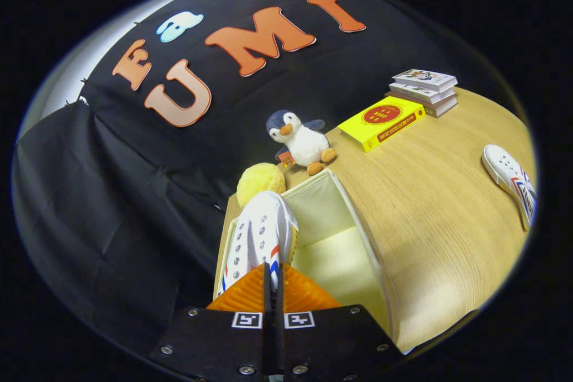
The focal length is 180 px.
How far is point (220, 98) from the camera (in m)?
0.644
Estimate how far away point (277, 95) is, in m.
0.634
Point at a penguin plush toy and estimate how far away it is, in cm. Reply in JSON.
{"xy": [300, 139], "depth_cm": 48.4}
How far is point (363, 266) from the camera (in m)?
0.240
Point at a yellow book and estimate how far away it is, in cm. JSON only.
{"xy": [382, 122], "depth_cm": 42.2}
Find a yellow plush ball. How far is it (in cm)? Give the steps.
Position in the image: (260, 182)
Opposite edges: (236, 191), (283, 173)
Apparent size = sqrt((283 - 236)^2 + (191 - 173)^2) = 50 px
True size ≈ 15.0 cm
Depth = focal length * true size / apparent size = 180 * 15.0 / 50 = 54.0 cm
